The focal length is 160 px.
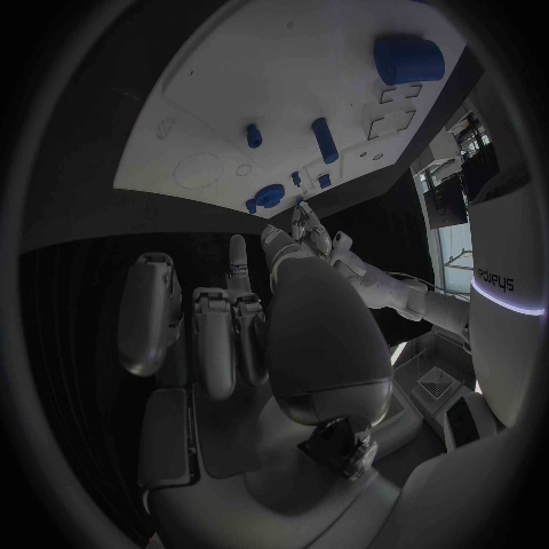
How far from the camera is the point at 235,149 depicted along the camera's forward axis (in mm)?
150

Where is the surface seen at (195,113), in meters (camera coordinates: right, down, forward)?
(-0.056, -0.095, 0.081)

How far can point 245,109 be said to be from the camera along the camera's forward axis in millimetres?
94

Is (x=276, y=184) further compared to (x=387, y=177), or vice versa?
(x=387, y=177)

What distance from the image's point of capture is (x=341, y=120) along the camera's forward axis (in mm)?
142

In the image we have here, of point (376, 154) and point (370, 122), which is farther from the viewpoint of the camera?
point (376, 154)

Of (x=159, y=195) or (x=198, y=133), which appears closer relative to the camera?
(x=198, y=133)

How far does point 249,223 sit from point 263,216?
1.98 inches

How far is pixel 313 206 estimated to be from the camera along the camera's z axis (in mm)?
491

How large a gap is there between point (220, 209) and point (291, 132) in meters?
0.198

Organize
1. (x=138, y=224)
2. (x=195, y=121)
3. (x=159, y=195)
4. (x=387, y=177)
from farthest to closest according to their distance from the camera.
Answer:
(x=387, y=177) > (x=138, y=224) > (x=159, y=195) > (x=195, y=121)

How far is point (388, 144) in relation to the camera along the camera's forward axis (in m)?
0.189

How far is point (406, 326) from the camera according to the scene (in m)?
0.907

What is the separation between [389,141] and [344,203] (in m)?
0.411

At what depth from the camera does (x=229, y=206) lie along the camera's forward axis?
28.4 cm

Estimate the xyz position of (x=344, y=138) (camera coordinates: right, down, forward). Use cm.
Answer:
(11.1, -16.2, 18.0)

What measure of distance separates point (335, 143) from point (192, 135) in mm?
197

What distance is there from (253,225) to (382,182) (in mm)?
468

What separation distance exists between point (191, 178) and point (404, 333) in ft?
4.821

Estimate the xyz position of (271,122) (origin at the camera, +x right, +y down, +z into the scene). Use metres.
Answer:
(0.001, -0.112, 0.116)

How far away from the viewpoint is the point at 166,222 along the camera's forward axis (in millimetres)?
239

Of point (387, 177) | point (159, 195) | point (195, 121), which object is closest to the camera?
point (195, 121)

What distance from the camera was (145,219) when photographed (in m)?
0.195
